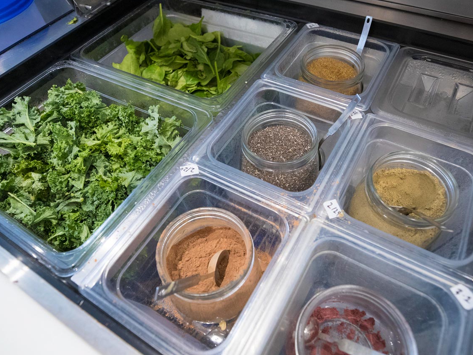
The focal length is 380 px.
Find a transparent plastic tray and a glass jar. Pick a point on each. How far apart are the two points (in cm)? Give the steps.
Transparent plastic tray: pixel (140, 274), depth ~ 35.4 cm
Glass jar: pixel (222, 295), depth ~ 30.2 cm
Difference across the image ~ 8.0 cm
Depth difference = 35.4 - 30.2 = 5.2 cm
Distance = sqrt(difference across the image**2 + depth difference**2) = sqrt(8.0**2 + 5.2**2) = 9.5 cm
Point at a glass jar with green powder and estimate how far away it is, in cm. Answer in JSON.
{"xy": [408, 193], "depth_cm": 36.0}
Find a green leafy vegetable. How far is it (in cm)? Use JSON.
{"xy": [65, 157], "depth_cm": 41.6}
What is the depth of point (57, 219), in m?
0.387
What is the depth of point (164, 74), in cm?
52.5
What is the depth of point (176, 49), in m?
0.535
